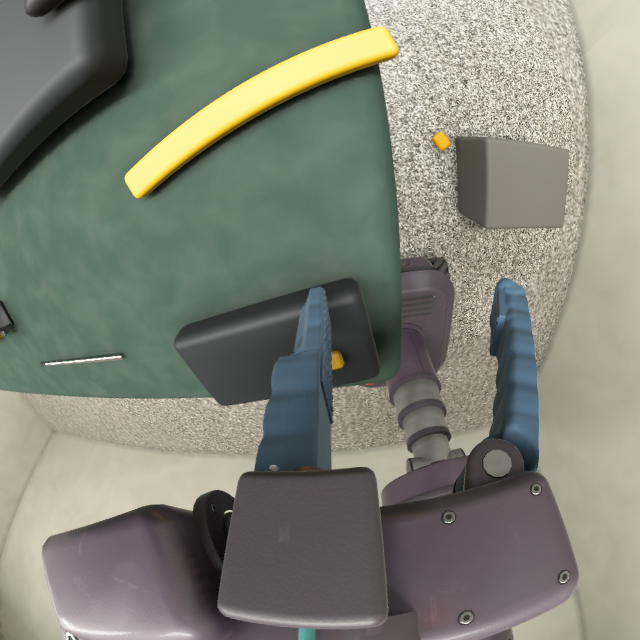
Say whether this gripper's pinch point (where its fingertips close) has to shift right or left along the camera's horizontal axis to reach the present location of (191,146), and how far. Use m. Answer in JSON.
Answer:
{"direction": "left", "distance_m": 0.094}

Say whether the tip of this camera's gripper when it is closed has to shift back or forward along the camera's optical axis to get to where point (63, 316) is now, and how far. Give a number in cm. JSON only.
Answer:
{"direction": "forward", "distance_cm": 5.2}

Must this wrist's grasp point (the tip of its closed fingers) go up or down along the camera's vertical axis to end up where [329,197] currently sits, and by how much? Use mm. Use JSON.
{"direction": "up", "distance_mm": 81}

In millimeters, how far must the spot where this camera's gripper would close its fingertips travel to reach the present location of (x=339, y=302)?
10

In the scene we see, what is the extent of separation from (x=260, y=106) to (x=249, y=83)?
0.019 meters

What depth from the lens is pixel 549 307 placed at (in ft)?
3.631

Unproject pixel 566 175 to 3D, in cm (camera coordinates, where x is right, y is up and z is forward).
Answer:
(78.8, 46.2, 56.1)

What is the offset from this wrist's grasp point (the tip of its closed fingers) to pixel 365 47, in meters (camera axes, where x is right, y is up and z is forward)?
(0.022, 0.161, -0.089)

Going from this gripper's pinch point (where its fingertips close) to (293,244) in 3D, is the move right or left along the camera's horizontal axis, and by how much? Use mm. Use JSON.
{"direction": "left", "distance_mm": 27}

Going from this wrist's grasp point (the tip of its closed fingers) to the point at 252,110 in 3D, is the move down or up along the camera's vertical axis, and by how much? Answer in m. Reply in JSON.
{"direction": "up", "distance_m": 0.125}

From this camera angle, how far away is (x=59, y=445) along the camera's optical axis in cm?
197.0

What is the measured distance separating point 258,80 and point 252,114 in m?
0.024

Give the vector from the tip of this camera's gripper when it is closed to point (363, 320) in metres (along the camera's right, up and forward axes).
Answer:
(0.028, -0.010, 0.014)

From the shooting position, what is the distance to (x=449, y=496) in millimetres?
62

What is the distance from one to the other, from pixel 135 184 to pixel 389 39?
0.675 ft

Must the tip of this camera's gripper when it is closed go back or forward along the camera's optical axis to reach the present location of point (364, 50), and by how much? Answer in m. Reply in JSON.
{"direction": "back", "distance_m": 0.088}

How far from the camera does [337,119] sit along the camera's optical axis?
0.159m

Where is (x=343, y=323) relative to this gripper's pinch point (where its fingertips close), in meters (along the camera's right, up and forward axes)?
(0.012, -0.012, 0.013)

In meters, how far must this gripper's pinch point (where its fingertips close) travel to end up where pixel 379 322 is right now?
0.074

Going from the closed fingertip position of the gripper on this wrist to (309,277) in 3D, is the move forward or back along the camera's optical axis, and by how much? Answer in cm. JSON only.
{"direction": "forward", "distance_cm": 2.8}
